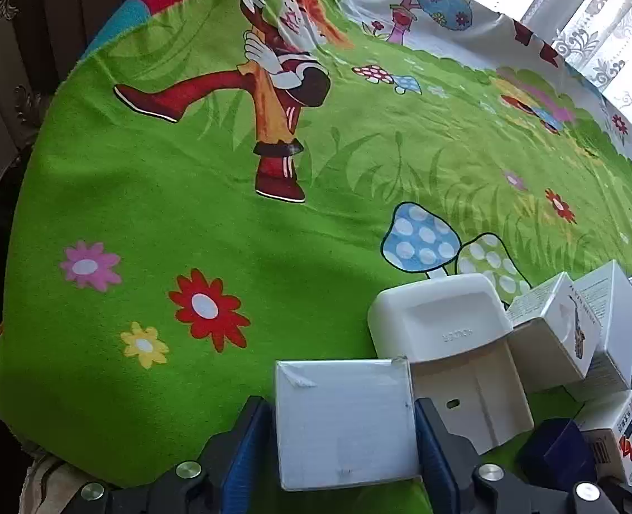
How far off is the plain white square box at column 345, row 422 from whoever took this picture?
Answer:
93 millimeters.
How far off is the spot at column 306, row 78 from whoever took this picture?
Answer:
242 millimeters.
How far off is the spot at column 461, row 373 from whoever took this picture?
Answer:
143 millimeters.
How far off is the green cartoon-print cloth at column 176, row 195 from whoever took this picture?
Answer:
139 millimeters.
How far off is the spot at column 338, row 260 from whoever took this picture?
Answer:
163 millimeters.
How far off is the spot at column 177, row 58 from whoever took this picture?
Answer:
163 millimeters.
